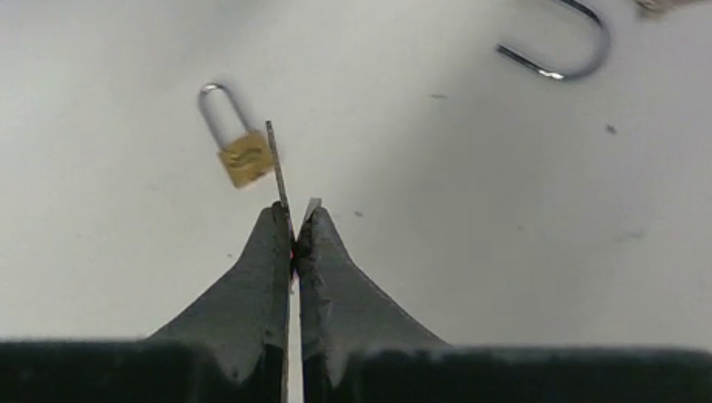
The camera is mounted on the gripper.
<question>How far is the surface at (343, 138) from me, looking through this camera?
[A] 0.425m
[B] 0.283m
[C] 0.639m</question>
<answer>[A] 0.425m</answer>
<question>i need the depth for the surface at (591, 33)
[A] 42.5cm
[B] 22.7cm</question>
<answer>[A] 42.5cm</answer>
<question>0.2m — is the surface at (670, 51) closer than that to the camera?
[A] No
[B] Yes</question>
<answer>[A] No</answer>
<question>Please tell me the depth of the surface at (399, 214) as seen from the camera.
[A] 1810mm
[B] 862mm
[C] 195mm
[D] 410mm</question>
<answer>[D] 410mm</answer>
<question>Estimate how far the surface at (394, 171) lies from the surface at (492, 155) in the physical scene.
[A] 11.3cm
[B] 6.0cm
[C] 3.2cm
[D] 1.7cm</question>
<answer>[B] 6.0cm</answer>
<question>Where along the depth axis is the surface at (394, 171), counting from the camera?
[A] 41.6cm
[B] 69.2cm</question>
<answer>[A] 41.6cm</answer>
